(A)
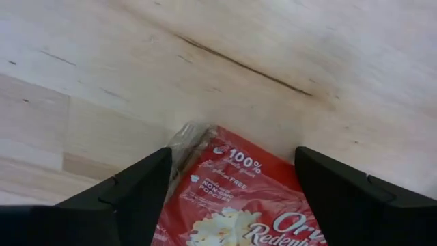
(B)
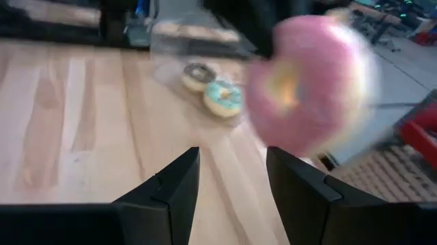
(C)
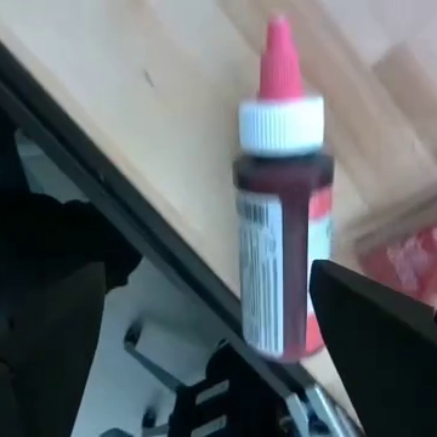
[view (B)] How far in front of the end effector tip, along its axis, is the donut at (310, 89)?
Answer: 1.5 cm
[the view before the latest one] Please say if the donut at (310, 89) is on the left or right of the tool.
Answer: right
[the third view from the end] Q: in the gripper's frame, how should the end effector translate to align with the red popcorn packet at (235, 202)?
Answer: left 0.2 cm; down 2.3 cm
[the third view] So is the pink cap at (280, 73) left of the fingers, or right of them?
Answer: right
